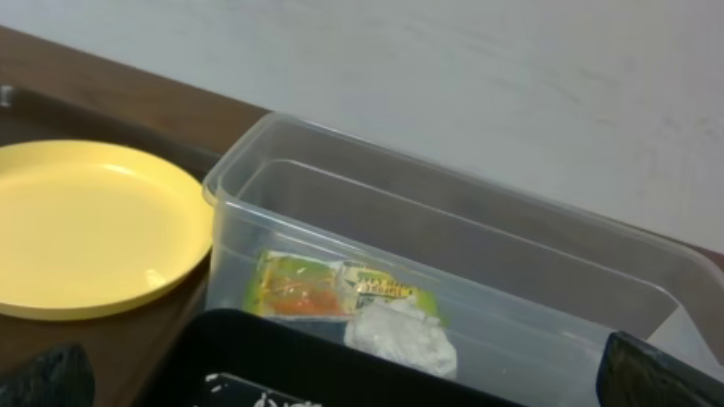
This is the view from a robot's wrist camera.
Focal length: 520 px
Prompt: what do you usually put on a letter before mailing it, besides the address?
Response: A postage stamp

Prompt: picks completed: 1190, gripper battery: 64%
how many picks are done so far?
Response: 1190 picks

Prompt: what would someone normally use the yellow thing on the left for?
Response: It looks like a plate, so it's normally used for serving or eating food.

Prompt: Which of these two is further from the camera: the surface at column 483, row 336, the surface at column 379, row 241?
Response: surface at column 379, row 241

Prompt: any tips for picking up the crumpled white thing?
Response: Grip it gently from above, since it looks soft and could squash or tear.

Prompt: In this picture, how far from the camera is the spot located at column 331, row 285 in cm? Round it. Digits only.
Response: 29

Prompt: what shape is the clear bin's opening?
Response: Rectangular with rounded corners

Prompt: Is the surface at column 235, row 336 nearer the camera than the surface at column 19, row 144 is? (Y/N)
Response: Y

